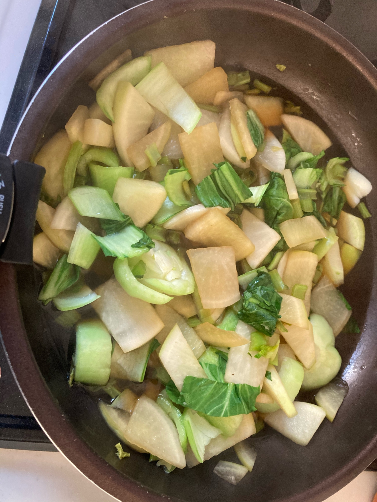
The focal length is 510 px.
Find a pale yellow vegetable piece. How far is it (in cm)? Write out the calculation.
Position in the image: (129, 118)
Edge pixels: (126, 164), (131, 84)
Span in the image = √((131 − 126)² + (164 − 84)²) = 80 px
Physical span ≈ 4.9 cm
Depth = focal length × physical span / span in the image = 510 × 4.9 / 80 = 31.2 cm
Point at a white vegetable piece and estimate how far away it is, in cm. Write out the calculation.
Position in the image: (126, 316)
Edge pixels: (98, 287), (148, 339)
Span in the image = √((148 − 98)² + (339 − 287)²) = 72 px
Physical span ≈ 4.4 cm
Depth = focal length × physical span / span in the image = 510 × 4.4 / 72 = 31.2 cm
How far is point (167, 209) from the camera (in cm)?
31.7
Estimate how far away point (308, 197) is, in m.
0.358
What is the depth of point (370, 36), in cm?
35.3
